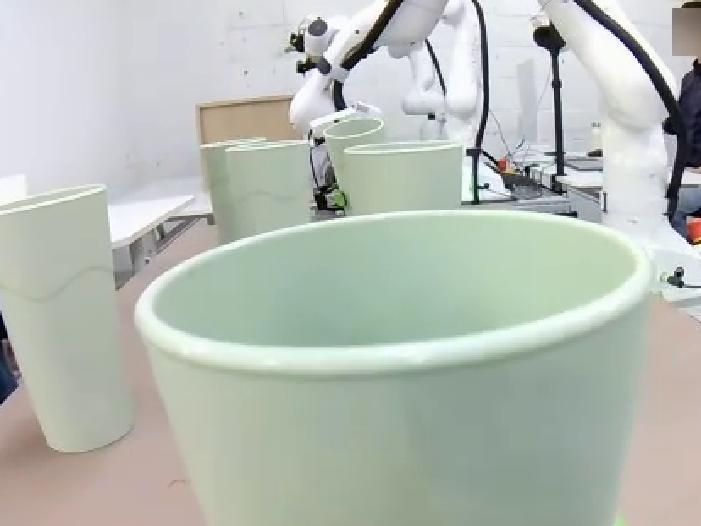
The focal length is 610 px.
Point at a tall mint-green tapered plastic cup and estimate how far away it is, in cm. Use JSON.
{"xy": [398, 406], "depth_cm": 6.4}
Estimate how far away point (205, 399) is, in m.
0.071
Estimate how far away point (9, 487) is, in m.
0.323
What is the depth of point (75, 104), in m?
2.402
